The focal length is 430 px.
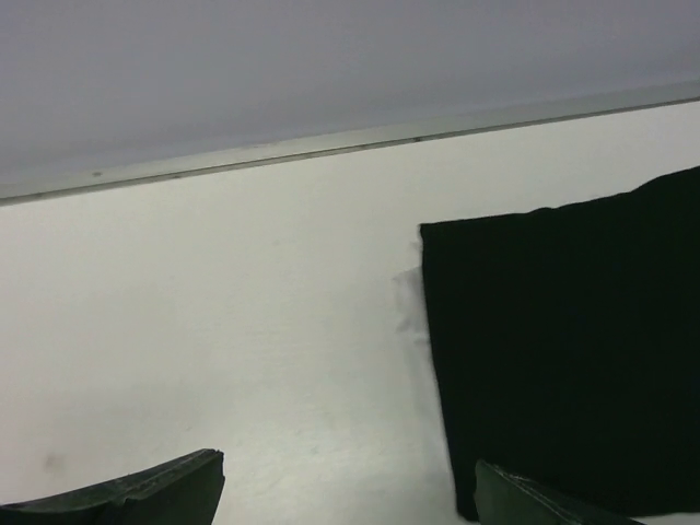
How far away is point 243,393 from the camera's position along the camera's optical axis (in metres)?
0.318

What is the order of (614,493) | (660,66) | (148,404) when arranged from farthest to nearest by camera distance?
(660,66) > (148,404) > (614,493)

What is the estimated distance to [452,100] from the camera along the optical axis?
1.448ft

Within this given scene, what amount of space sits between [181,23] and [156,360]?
0.280m

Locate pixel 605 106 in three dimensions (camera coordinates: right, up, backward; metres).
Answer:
(0.229, 0.137, -0.378)

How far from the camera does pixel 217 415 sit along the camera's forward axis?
314 millimetres

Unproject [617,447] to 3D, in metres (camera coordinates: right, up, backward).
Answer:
(0.175, -0.121, -0.276)

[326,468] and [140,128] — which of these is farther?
[140,128]

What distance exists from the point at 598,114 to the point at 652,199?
9.5 cm

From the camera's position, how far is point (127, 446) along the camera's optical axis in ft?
1.025

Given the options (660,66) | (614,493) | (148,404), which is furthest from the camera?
(660,66)

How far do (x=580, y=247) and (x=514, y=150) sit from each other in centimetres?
10.0

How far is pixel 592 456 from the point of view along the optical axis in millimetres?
275

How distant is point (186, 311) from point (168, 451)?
0.105m

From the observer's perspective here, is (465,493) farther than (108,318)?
No

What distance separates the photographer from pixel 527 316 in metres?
0.316

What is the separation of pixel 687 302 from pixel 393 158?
25.0cm

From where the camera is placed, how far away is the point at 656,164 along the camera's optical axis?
350 mm

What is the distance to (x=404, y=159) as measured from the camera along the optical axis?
0.382m

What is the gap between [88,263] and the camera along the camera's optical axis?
382mm

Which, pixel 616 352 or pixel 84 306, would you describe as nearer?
pixel 616 352

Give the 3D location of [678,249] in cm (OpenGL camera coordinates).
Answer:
(25.0, 0.8, -32.1)

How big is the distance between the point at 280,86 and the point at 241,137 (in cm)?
6.6
